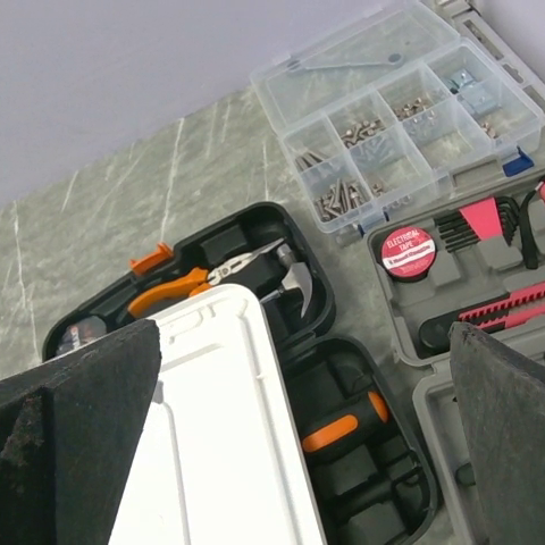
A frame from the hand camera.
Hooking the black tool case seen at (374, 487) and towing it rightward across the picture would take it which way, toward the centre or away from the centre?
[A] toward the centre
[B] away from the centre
B
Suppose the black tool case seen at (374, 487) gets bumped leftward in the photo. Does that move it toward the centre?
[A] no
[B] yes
B
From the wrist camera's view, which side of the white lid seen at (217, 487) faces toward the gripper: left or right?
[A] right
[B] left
A
